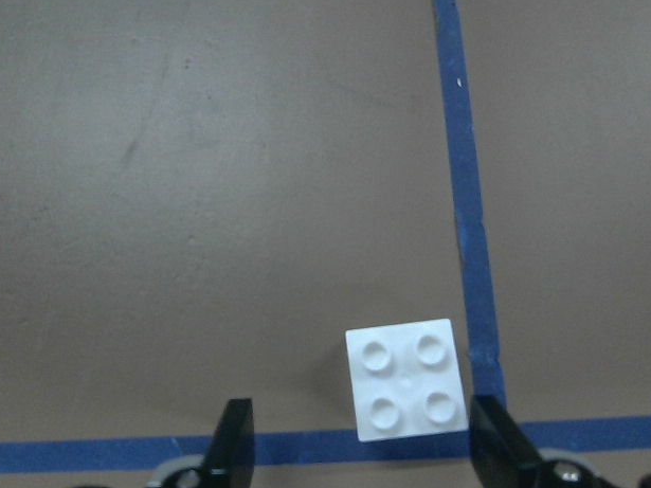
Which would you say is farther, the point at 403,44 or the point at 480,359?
the point at 403,44

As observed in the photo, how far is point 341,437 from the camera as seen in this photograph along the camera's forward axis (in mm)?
160

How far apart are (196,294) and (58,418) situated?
0.203 ft

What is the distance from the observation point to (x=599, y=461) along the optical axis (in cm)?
15.3

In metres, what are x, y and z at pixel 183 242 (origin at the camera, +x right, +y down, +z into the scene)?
(-0.051, 0.000, 0.179)

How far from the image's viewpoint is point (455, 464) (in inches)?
6.14

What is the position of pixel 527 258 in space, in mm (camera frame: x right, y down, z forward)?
(69, 5, 169)

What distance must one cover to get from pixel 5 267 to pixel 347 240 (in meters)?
0.13

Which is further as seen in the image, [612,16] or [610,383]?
[612,16]

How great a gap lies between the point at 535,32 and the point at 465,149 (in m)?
0.06

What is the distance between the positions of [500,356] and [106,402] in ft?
0.44

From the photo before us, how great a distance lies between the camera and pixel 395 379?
0.469 ft

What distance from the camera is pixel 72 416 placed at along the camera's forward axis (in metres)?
0.17

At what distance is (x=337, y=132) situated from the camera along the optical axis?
185mm

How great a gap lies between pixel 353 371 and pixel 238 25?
0.14 m

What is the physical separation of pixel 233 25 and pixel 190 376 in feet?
0.45

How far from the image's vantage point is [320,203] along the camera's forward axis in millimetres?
179

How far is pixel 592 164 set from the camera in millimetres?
175

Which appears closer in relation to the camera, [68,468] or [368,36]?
[68,468]

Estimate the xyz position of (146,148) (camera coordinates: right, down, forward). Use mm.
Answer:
(-68, -36, 188)

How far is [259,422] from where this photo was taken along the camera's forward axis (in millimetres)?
163
